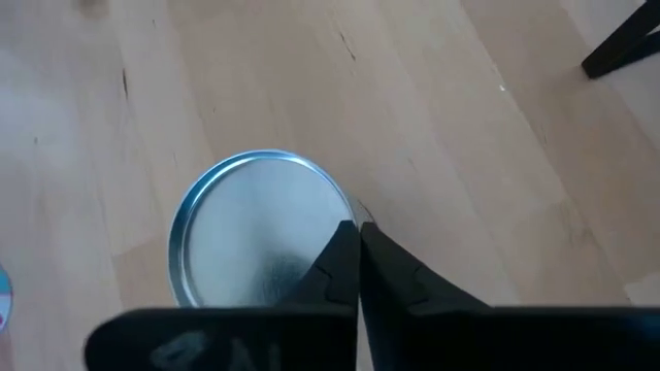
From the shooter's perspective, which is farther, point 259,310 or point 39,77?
point 39,77

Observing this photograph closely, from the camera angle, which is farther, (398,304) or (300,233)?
(300,233)

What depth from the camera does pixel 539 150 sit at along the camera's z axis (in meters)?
0.182

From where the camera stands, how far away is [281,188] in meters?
0.119

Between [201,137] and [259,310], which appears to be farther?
[201,137]

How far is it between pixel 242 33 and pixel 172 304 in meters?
0.191

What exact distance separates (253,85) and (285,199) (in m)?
0.136

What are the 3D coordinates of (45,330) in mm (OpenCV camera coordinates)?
(-200, 104, 235)

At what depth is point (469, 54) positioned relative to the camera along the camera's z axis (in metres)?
0.199

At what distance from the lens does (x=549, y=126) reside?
0.183m

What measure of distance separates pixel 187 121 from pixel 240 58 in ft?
0.191

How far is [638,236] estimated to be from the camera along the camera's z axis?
165 millimetres

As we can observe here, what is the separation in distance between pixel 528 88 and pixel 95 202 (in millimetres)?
297

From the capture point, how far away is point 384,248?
8.6 centimetres

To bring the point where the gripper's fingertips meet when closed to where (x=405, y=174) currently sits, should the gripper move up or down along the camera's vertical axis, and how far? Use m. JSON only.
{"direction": "up", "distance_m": 0.024}

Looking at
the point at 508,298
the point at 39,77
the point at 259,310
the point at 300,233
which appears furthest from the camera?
the point at 39,77

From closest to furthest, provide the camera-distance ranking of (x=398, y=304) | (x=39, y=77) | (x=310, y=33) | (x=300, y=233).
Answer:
(x=398, y=304) < (x=300, y=233) < (x=310, y=33) < (x=39, y=77)

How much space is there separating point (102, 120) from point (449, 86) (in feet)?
0.822

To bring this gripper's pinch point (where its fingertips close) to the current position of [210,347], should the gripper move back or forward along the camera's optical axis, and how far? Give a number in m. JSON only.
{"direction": "back", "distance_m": 0.075}

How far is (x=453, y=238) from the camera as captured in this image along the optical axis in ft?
0.606

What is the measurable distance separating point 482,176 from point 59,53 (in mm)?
338

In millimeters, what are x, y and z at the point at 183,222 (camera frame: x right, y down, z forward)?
(-53, 14, 122)

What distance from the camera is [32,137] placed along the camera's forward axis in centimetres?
26.7

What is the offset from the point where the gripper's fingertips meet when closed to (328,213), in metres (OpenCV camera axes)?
(-0.011, -0.008, 0.007)

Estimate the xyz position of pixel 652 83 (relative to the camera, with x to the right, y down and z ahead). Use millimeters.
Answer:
(170, -52, 175)

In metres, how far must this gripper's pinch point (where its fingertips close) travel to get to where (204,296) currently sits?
0.061

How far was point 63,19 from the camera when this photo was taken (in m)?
0.280
